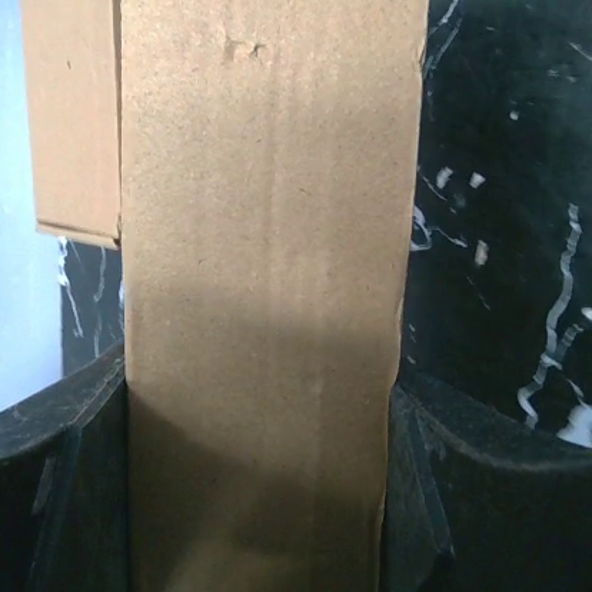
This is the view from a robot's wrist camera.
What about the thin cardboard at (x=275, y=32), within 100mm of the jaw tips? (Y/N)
Y
